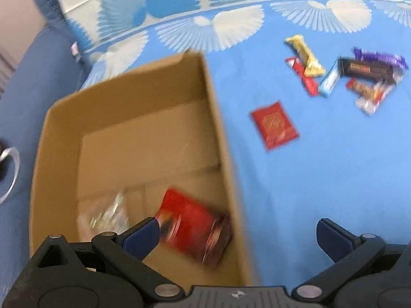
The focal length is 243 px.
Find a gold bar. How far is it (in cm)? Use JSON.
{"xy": [306, 55], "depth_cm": 40.8}
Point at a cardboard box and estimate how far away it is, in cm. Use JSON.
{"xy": [213, 100], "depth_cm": 26.4}
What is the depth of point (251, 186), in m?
0.346
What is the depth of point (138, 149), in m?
0.361
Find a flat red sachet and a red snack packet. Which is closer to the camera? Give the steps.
Flat red sachet: pixel (273, 125), depth ≈ 37.9 cm
Red snack packet: pixel (194, 230), depth ≈ 29.3 cm
Depths: 29.3 < 37.9
Answer: red snack packet
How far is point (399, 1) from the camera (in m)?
0.486
